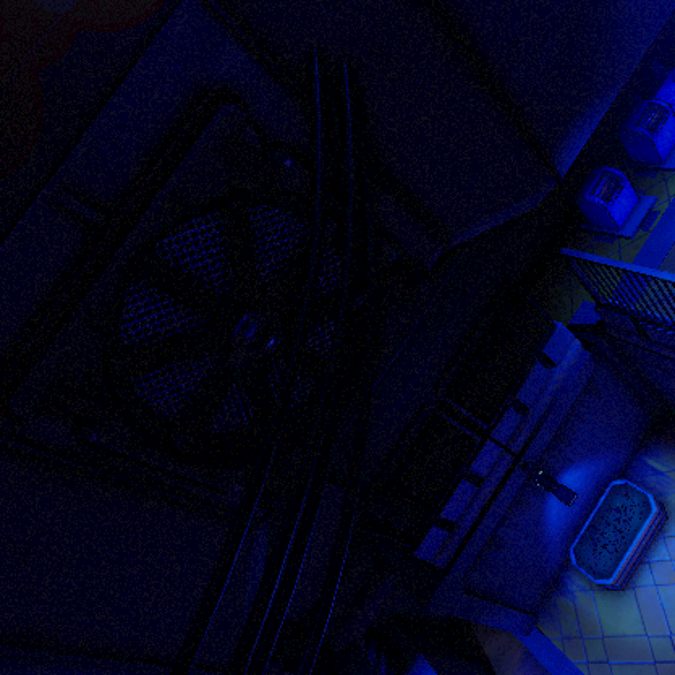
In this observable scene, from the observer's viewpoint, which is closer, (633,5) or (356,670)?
(633,5)

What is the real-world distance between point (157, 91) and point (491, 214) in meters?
5.41

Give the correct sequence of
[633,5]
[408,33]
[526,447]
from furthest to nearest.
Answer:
1. [526,447]
2. [633,5]
3. [408,33]

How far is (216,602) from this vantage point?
4517 mm

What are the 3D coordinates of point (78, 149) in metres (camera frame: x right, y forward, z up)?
(-2.97, 5.69, 2.17)

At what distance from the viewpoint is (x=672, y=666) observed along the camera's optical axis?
11.0 m

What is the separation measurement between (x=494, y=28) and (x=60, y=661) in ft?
30.3

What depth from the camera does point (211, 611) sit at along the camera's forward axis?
4.48 meters

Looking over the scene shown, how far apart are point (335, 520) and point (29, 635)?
620 cm

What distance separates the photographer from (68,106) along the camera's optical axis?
629 cm

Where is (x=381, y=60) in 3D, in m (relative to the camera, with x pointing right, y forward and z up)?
(0.56, 6.31, 3.57)

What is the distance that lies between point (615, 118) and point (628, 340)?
5545 mm

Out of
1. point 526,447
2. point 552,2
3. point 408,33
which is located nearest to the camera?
point 408,33

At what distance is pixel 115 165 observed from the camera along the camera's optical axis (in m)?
5.94

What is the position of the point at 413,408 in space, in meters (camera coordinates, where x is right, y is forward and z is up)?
(1.65, 11.54, -1.47)

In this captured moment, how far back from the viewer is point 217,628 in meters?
7.90

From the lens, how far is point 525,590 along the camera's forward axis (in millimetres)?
12372

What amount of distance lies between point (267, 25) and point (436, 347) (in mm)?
7232

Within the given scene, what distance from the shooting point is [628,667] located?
11.5m

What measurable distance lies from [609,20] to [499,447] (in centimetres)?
733

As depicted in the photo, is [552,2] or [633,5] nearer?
[552,2]

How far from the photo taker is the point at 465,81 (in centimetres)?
651

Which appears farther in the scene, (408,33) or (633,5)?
(633,5)
